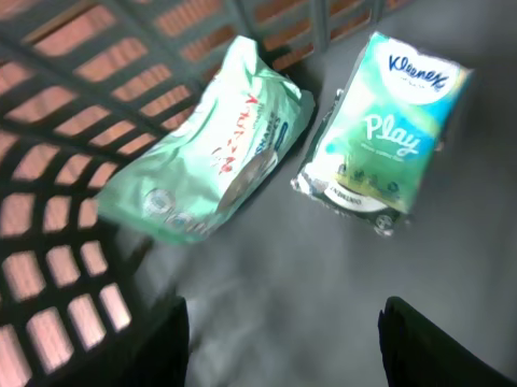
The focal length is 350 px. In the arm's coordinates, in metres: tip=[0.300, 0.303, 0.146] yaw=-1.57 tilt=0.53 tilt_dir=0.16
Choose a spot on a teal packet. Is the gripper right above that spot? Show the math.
Teal packet: at (177, 192)
Where the gripper would land: (298, 260)
Offset right in the image ~ -0.059 m
Offset up in the image ~ 0.039 m
Image right, in the arm's axes = (cos(yaw), sin(yaw)) = (cos(-1.57), sin(-1.57)) = (0.001, -1.000)
Image up, in the arm's axes = (-sin(yaw), cos(yaw)) = (1.000, 0.001)
Move = offset right * image right + offset up * image up = -0.059 * (0.001, -1.000) + 0.039 * (1.000, 0.001) = (0.039, 0.059) m
Goal = tip + move = (0.300, 0.303) + (0.039, 0.059) = (0.339, 0.362) m
Length of the move = sqrt(0.039**2 + 0.059**2) = 0.071 m
Lined up (within 0.02 m)? 0.071 >= 0.02, so no
